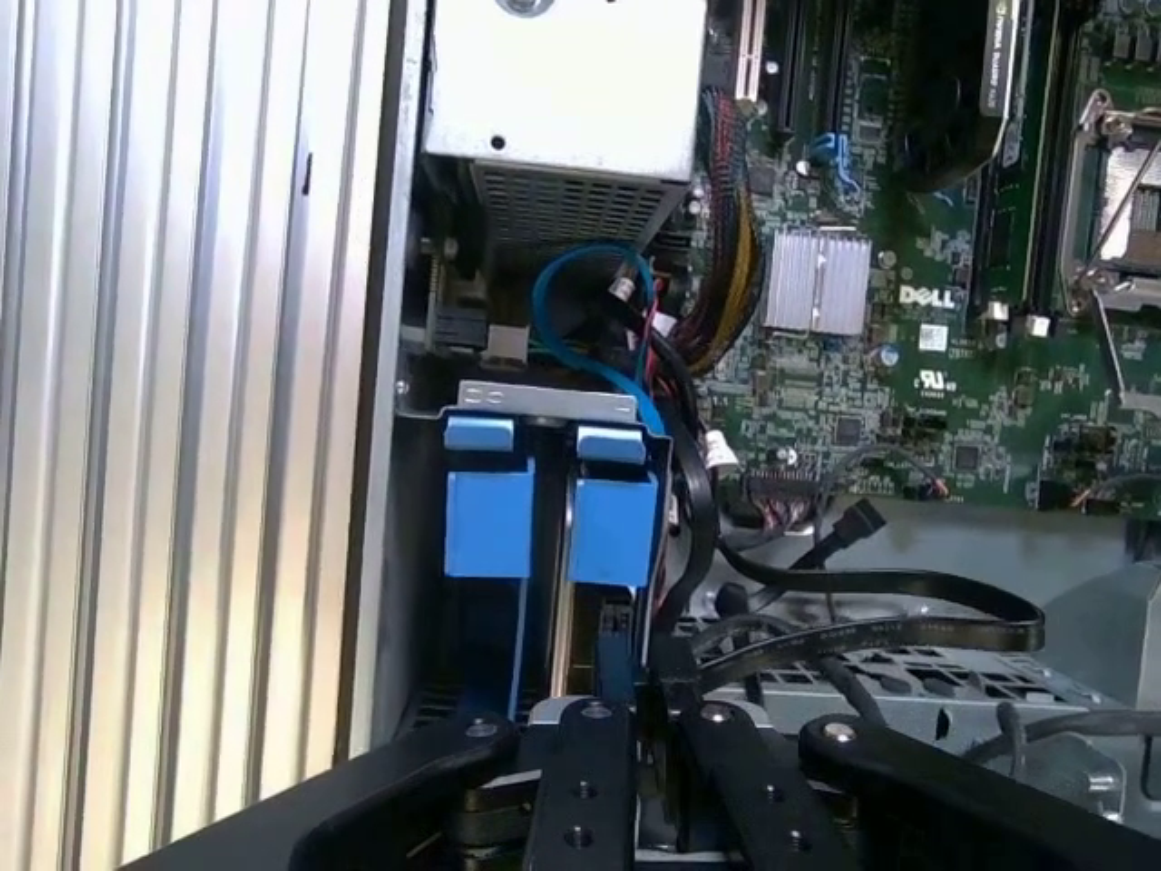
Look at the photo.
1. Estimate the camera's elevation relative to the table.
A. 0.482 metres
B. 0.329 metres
B
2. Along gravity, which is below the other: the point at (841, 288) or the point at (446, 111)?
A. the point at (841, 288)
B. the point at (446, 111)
A
